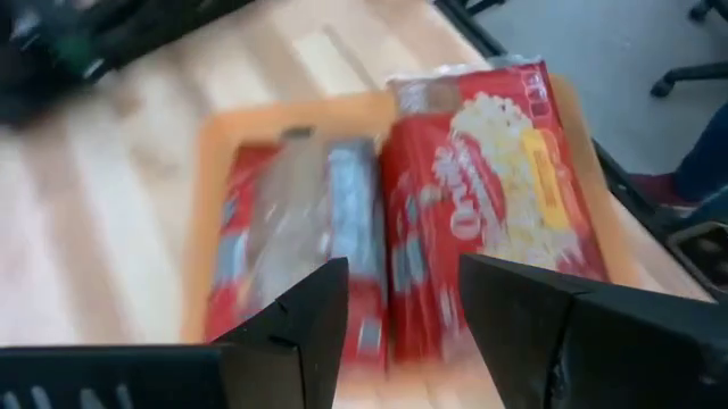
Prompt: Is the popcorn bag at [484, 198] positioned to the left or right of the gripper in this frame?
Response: right

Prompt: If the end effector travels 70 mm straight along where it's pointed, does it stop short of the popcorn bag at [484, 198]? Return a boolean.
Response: true

